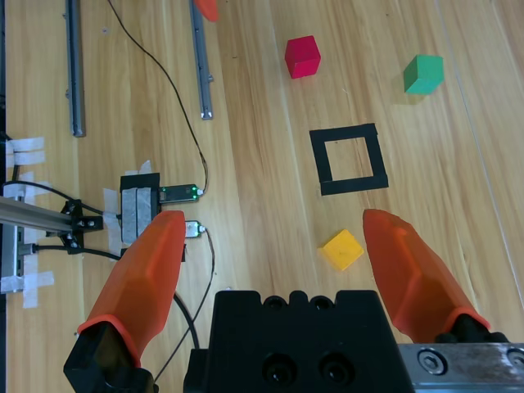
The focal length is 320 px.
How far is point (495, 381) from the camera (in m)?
0.071
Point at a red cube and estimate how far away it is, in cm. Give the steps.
Location: (303, 55)
Edge pixels: (298, 38), (306, 75)
Size in the image = sqrt((306 - 298)^2 + (75 - 38)^2) = 38 px
True size: about 5.4 cm
Distance from the camera = focal length * true size / size in the image = 320 * 5.4 / 38 = 45.5 cm
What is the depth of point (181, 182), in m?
0.463
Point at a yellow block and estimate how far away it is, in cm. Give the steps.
Location: (342, 250)
Edge pixels: (329, 261), (356, 239)
Size in the image = sqrt((356 - 329)^2 + (261 - 239)^2) = 35 px
True size: about 4.5 cm
Distance from the camera = focal length * true size / size in the image = 320 * 4.5 / 35 = 41.1 cm
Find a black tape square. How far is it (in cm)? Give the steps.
Location: (366, 131)
Edge pixels: (316, 163), (381, 155)
Size in the image = sqrt((381 - 316)^2 + (163 - 155)^2) = 65 px
True size: about 10.0 cm
Distance from the camera = focal length * true size / size in the image = 320 * 10.0 / 65 = 49.2 cm
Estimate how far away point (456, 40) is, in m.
0.527
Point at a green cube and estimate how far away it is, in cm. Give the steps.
Location: (424, 71)
Edge pixels: (404, 74), (443, 74)
Size in the image = 443 - 404 = 39 px
True size: about 5.5 cm
Distance from the camera = focal length * true size / size in the image = 320 * 5.5 / 39 = 45.1 cm
